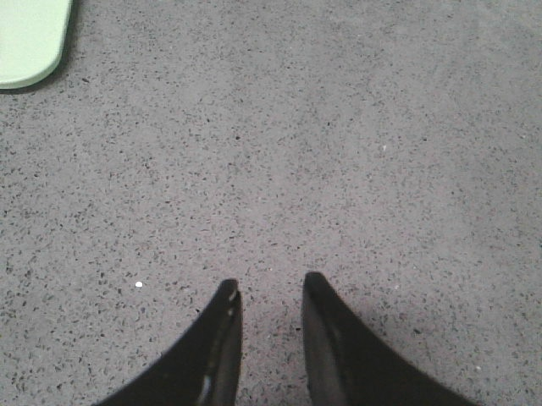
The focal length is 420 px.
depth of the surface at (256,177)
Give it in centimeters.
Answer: 29.4 centimeters.
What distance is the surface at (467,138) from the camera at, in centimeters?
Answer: 33.5 centimeters.
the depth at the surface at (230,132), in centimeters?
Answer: 31.1 centimeters.
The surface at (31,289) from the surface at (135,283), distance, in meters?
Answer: 0.057 meters.
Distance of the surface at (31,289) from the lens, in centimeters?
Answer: 23.9 centimeters.
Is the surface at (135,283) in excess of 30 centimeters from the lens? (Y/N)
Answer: N.
